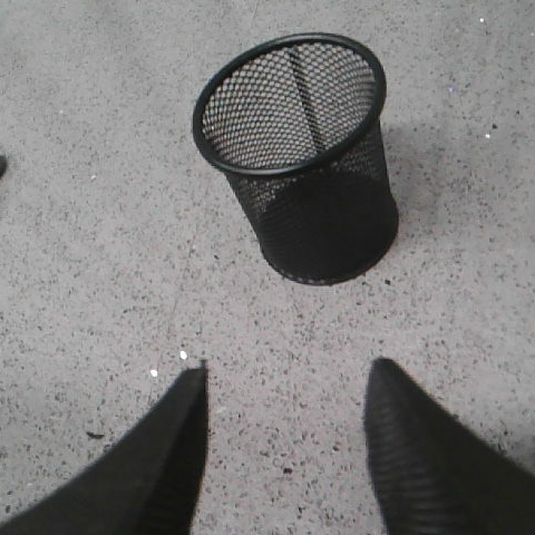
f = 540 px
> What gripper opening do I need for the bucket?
3.1 inches
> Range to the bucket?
8.6 inches
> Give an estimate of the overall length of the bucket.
4.9 inches
